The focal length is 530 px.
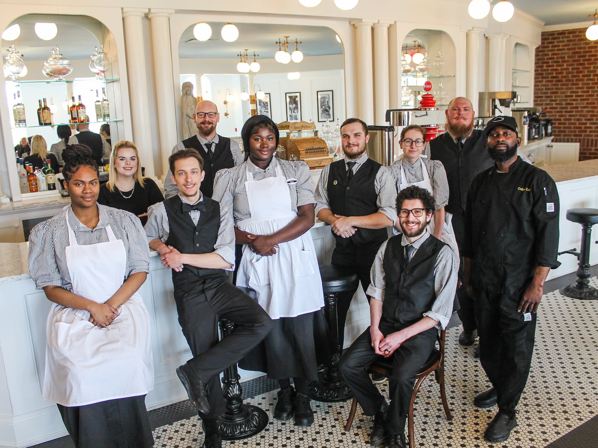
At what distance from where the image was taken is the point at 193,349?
247 centimetres

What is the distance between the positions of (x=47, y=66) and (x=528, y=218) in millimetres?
3999

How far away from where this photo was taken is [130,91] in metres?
4.56

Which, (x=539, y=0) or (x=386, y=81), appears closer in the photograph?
(x=386, y=81)

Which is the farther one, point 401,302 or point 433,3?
point 433,3

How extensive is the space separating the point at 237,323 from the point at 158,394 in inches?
30.5

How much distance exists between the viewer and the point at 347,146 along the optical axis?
2.90m

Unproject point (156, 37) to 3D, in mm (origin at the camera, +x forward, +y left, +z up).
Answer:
(4589, 1240, 1619)

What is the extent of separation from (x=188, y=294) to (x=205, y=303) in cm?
9

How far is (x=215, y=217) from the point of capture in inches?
99.6

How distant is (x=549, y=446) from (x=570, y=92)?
8682 millimetres

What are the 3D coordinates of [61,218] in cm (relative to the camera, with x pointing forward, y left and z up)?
(222, 100, 2)

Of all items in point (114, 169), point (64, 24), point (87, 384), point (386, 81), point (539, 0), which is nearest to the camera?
point (87, 384)

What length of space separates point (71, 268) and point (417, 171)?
2.14 meters

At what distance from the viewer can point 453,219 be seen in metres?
3.66

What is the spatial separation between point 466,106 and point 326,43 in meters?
2.71

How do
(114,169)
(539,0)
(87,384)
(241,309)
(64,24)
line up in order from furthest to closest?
(539,0)
(64,24)
(114,169)
(241,309)
(87,384)

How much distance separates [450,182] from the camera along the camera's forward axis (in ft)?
11.9

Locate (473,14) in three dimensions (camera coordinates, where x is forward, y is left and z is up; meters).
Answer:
(4.77, -1.56, 1.87)

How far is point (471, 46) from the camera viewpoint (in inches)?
268

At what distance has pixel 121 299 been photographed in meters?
2.26

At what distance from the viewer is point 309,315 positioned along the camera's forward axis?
8.97 feet

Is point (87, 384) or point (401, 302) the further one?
point (401, 302)
